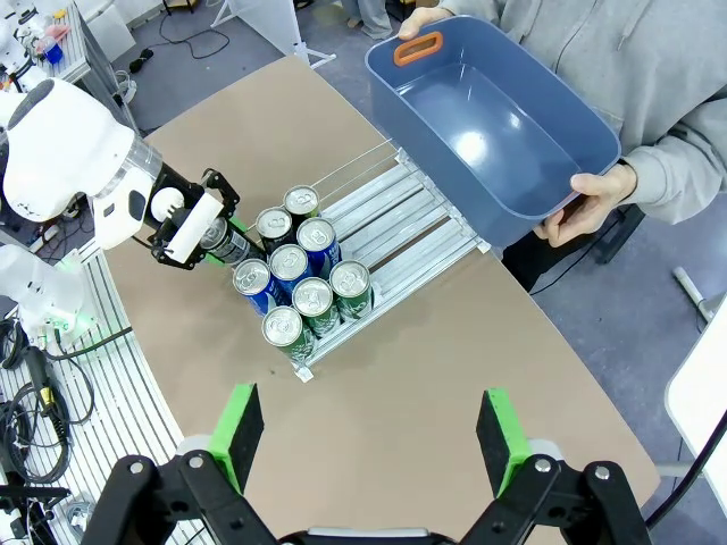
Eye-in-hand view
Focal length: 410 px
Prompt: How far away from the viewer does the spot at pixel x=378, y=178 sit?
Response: 72.6 cm

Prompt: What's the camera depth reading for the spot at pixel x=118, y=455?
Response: 70.0 cm

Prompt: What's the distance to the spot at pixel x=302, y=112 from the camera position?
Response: 80.2 cm

